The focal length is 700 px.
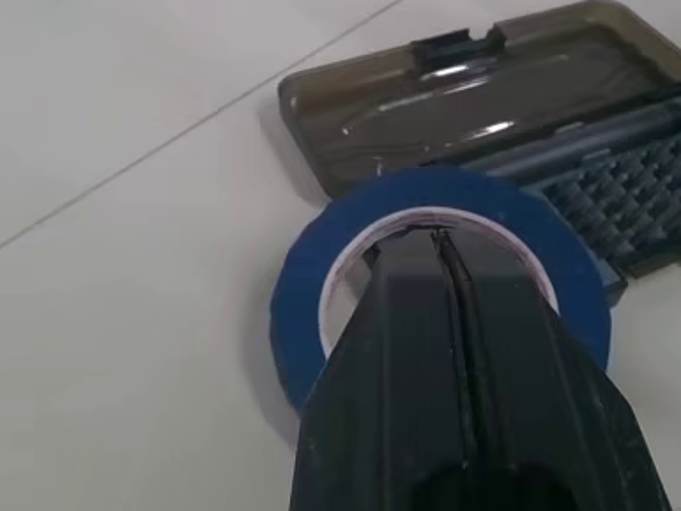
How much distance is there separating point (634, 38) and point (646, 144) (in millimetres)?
88

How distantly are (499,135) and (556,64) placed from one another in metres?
0.063

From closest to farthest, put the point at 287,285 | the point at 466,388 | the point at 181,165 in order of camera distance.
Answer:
the point at 466,388 < the point at 287,285 < the point at 181,165

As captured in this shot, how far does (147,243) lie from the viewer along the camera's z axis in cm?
27.4

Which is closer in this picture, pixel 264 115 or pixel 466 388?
pixel 466 388

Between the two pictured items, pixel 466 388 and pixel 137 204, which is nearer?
pixel 466 388

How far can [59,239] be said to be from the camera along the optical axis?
0.277m

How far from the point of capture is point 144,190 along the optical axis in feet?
0.959

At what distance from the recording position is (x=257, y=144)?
1.013ft

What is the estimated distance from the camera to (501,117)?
0.308 metres

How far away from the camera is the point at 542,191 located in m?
0.270

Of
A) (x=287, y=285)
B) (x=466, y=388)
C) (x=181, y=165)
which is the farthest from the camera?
(x=181, y=165)

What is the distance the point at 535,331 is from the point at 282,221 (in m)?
0.216

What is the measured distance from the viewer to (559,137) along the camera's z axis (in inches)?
11.19

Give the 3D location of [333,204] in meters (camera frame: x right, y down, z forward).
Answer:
(-0.002, -0.019, 0.253)

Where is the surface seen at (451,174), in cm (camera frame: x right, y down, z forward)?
(4.0, -2.9, 24.8)

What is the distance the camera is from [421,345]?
2.65 inches

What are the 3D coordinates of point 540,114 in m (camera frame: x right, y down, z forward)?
(0.091, -0.064, 0.309)

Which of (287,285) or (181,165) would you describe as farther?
(181,165)

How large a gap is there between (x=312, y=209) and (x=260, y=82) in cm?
8.7

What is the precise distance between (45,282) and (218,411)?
88 mm

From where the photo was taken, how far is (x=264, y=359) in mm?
241

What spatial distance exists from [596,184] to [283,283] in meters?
0.130
